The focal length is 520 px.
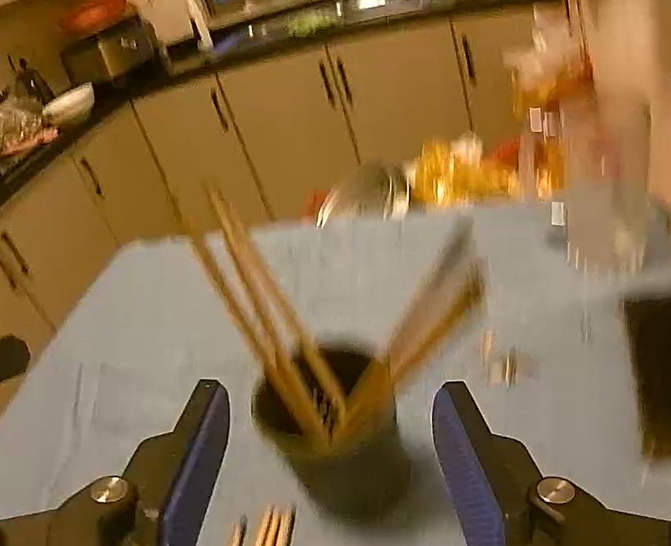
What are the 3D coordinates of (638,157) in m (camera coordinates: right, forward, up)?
(0.244, 0.355, 0.091)

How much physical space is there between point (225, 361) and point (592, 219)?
357mm

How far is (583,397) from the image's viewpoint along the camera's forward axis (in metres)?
0.34

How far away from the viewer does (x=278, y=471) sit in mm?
360

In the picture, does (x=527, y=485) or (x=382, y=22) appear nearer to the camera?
(x=527, y=485)

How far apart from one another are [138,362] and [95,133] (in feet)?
3.98

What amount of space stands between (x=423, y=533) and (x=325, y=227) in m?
0.39

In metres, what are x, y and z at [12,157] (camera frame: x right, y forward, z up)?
(-0.975, 1.307, 0.344)

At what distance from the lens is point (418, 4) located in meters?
1.34

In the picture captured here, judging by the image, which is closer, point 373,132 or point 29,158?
point 29,158

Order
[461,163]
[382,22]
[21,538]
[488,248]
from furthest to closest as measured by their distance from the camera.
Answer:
[382,22], [461,163], [488,248], [21,538]

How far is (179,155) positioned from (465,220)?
1397mm

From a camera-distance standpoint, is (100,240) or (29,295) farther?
(100,240)

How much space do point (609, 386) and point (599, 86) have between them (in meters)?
0.96

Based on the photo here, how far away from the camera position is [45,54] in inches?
70.76

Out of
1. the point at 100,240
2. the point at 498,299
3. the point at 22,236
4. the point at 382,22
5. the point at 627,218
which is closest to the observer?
the point at 627,218

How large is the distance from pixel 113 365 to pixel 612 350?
477 millimetres

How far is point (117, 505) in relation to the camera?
72 mm

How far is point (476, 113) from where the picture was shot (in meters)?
1.42

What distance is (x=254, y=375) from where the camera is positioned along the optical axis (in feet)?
1.46

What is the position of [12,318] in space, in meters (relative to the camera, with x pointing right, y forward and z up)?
(-0.814, 1.114, -0.121)

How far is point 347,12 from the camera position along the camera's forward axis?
1483 millimetres

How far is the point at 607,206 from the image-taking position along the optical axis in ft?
1.27
